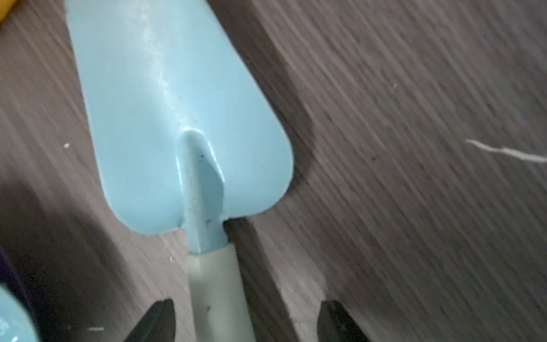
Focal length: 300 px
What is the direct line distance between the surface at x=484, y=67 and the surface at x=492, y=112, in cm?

around 1.2 cm

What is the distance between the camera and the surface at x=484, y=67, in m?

around 0.083 m

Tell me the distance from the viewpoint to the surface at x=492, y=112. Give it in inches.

around 3.3 in

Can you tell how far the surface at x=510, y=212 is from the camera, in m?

around 0.089 m

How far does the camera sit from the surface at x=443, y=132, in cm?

around 8.8 cm

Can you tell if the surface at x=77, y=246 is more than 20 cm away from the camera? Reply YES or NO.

NO

